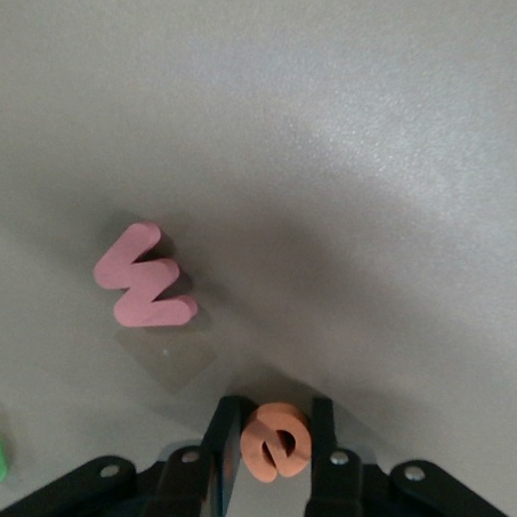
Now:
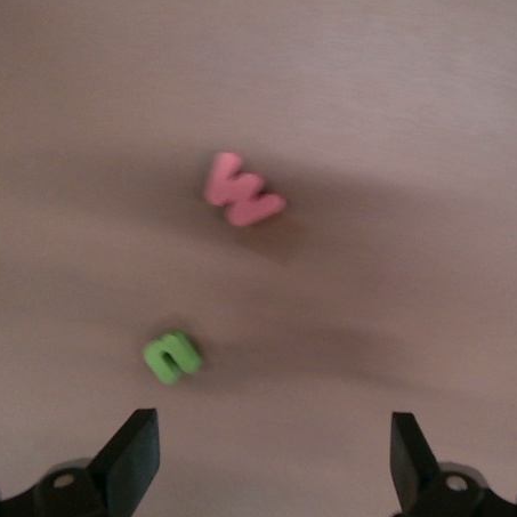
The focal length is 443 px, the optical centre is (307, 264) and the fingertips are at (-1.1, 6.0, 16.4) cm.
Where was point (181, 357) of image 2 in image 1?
out of view
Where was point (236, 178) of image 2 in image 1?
[143, 263]
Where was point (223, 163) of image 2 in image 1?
[131, 237]
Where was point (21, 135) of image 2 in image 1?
out of view
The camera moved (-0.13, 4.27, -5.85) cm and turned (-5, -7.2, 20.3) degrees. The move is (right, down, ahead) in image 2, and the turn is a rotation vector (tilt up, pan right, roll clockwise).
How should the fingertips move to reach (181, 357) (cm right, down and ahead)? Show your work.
In image 1: out of view, so can't triangulate
Estimated depth ≈ 23.6 cm
Right of the camera = (x − centre x) × depth ÷ focal length = (181 − 307) × 23.6 ÷ 443 = -6.7 cm
Down from the camera = (y − centre y) × depth ÷ focal length = (357 − 264) × 23.6 ÷ 443 = 5.0 cm
From the fingertips = (right, down, depth) − fingertips = (-6.7, 5.0, 23.6) − (-1.1, 6.0, 16.4) = (-5.6, -1.0, 7.2) cm
Between the fingers? no
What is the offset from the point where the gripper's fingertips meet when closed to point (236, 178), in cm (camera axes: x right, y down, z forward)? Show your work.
In image 1: (143, 263)
Lens distortion: small
With the camera's turn undone = (143, 263) rotated by (5, 7.2, -20.3) degrees = (206, 271)
Parallax in y = 271 − 178 = 93 px
Pixels from centre = 271 − 264 = 7 px
Depth = (focal length × move down − pixels from centre × move ahead) ÷ parallax = (443 × 4.27 − 7 × (-5.85)) ÷ 93 = (1891.61 − (-40.95)) ÷ 93 = 1932.56 ÷ 93 = 20.8 cm
Right of the camera = (x − centre x) × depth ÷ focal length = (236 − 307) × 20.8 ÷ 443 = -3.3 cm
Down from the camera = (y − centre y) × depth ÷ focal length = (178 − 264) × 20.8 ÷ 443 = -4.0 cm
From the fingertips = (right, down, depth) − fingertips = (-3.3, -4.0, 20.8) − (-1.1, 6.0, 16.4) = (-2.2, -10.0, 4.4) cm
Between the fingers? no
